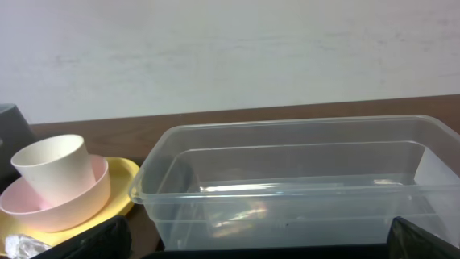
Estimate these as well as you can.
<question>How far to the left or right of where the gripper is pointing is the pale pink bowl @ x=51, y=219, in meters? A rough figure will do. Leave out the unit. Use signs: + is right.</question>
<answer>-0.23</answer>
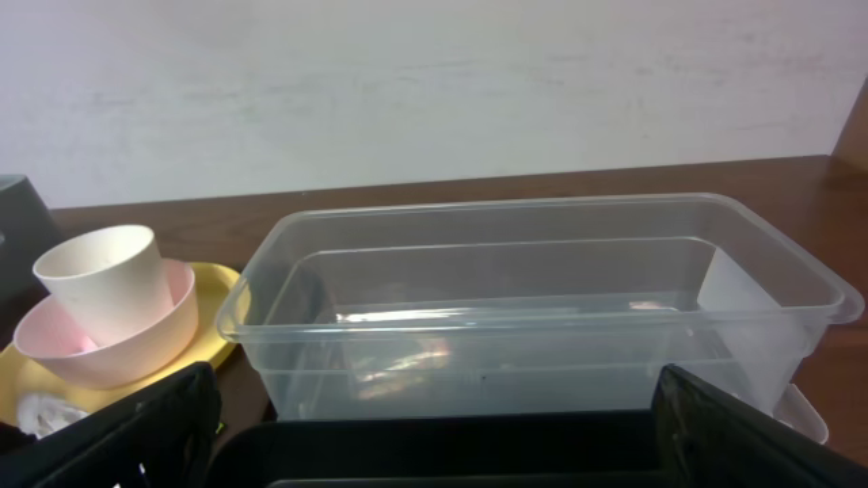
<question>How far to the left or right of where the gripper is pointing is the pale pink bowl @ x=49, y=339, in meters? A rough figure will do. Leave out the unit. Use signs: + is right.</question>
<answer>-0.28</answer>
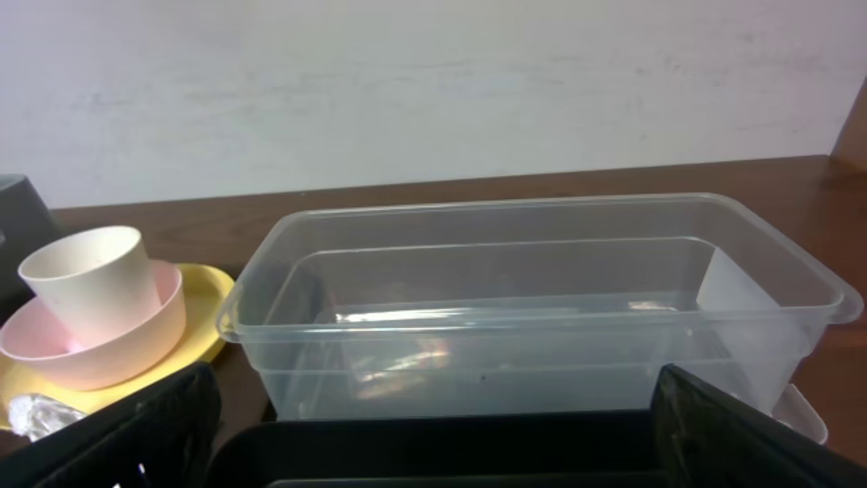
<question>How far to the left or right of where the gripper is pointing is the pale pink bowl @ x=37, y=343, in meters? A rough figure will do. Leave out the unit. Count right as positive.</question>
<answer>-0.28</answer>
